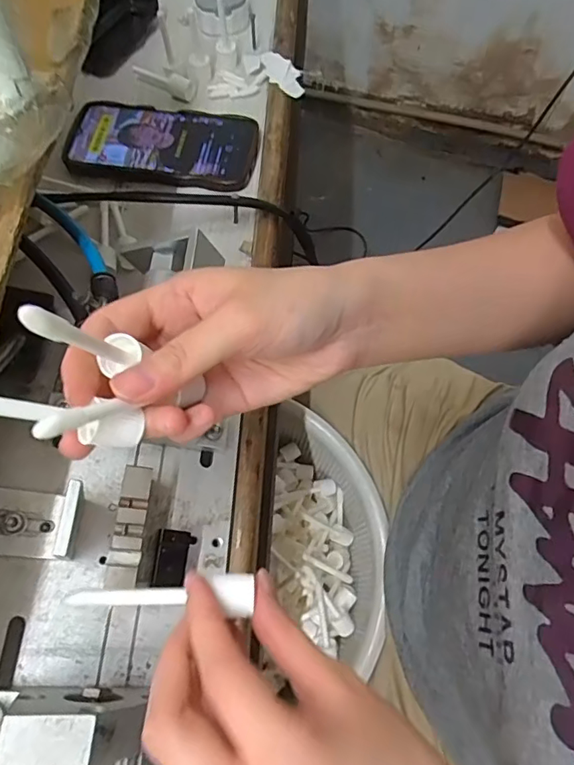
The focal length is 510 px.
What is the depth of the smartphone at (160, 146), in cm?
46.6
